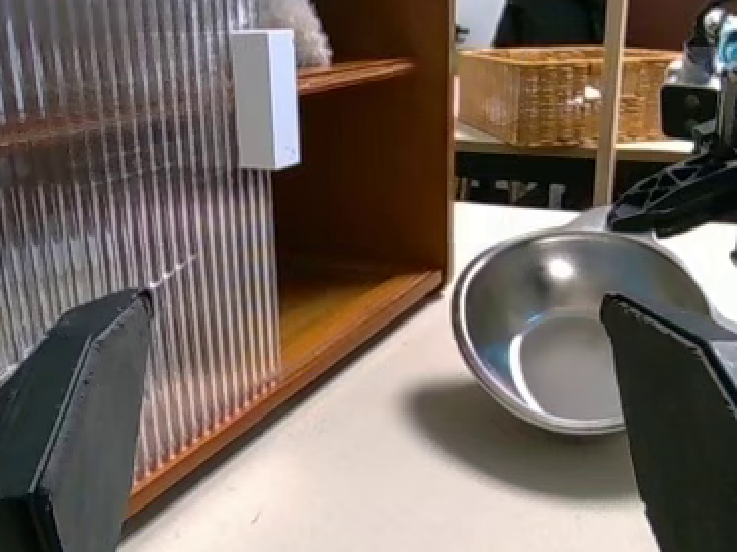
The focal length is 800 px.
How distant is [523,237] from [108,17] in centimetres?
25.1

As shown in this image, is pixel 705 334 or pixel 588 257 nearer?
pixel 705 334

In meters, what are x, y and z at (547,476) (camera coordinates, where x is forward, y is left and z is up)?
(0.361, -0.081, -0.091)

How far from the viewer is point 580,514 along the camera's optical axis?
335 mm

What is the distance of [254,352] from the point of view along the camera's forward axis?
38.0 cm

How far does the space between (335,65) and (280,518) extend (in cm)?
26.1

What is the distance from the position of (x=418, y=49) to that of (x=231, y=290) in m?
0.267

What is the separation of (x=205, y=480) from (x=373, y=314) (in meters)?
0.171

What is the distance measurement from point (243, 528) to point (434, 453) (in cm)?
10.1

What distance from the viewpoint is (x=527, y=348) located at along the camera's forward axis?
0.432m

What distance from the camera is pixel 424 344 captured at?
1.630ft

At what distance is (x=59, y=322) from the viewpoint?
8.9cm

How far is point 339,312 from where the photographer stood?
0.501 meters

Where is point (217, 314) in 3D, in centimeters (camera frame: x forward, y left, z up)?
(35.3, 6.7, -1.7)

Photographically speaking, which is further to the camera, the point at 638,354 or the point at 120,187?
the point at 120,187

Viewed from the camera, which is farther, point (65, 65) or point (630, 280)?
point (630, 280)

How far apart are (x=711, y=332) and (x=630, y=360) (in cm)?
1.5

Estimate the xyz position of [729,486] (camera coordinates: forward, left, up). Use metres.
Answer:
(0.079, -0.035, -0.021)

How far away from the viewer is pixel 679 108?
49.7 cm

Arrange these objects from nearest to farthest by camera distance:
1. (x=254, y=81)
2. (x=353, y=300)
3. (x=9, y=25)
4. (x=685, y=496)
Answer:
(x=685, y=496) < (x=9, y=25) < (x=254, y=81) < (x=353, y=300)

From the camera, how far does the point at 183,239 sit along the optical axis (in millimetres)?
329

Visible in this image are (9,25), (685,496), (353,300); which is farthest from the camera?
(353,300)

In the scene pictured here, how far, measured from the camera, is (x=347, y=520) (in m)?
0.332
